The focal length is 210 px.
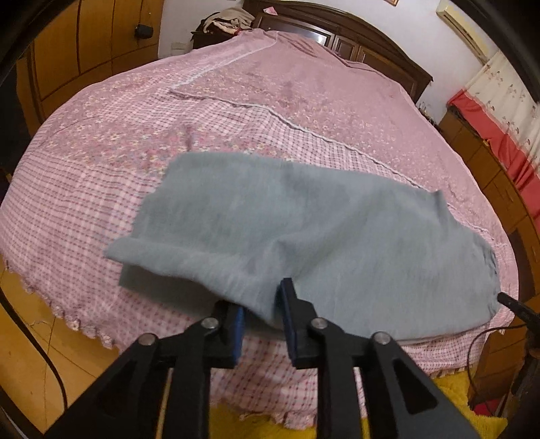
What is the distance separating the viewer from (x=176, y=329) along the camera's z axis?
0.129 meters

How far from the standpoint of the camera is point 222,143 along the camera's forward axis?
19.8cm

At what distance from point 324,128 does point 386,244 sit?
0.666 feet

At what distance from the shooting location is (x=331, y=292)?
0.465 ft

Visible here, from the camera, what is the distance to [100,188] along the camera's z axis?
0.521 ft

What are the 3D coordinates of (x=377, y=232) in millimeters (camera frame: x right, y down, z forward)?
(112, 1, 179)

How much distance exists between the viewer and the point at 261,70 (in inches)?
16.39

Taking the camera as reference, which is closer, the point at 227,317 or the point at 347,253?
the point at 227,317

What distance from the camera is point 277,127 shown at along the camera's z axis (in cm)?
24.4

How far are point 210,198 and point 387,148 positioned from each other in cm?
34.7

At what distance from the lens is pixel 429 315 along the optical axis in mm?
160

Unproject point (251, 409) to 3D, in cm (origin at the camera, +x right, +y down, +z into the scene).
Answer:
(-0.7, 13.1, 11.2)

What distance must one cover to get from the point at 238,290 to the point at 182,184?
0.105m

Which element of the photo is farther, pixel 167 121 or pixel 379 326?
pixel 167 121

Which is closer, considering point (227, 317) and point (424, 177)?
point (227, 317)

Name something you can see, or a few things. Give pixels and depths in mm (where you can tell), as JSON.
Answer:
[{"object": "grey-blue fleece pants", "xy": [303, 230], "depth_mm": 157}, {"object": "red curtain", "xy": [499, 134]}]

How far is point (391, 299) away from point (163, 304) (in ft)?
0.626

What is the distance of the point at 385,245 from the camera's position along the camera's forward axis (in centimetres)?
17.7
